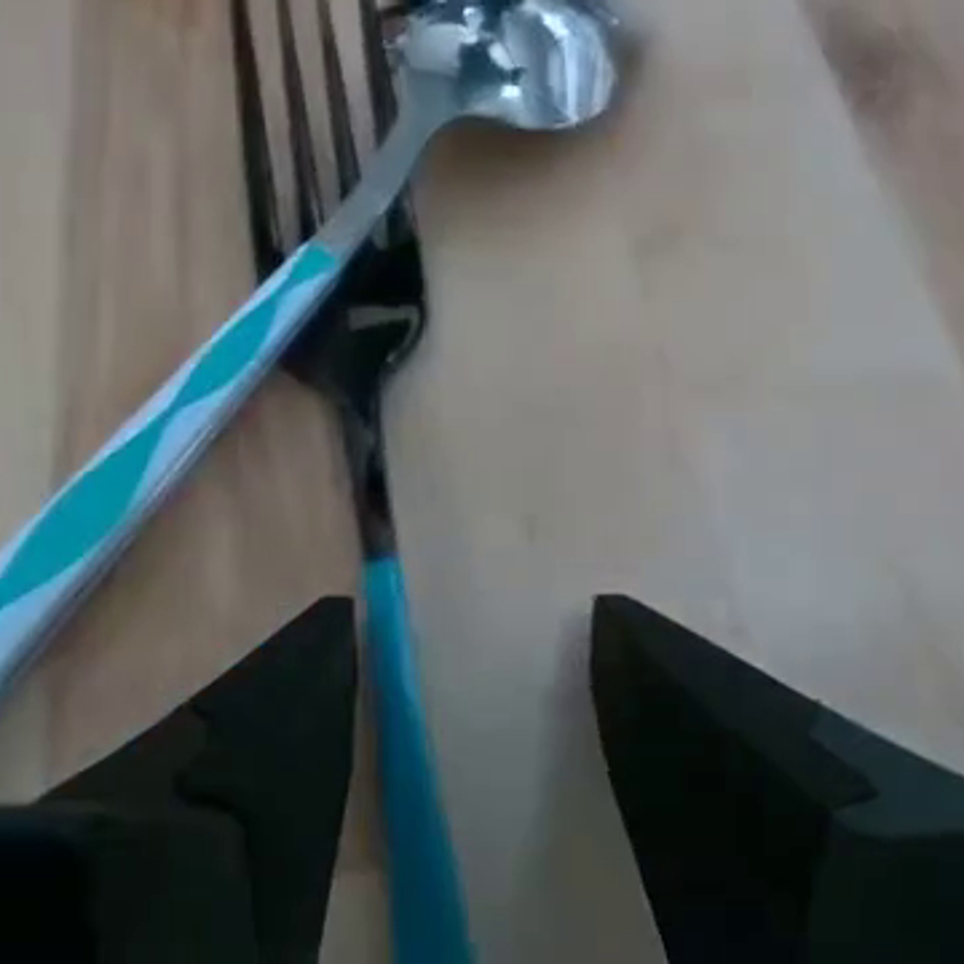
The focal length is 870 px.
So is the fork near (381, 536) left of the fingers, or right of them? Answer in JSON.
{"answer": "left"}
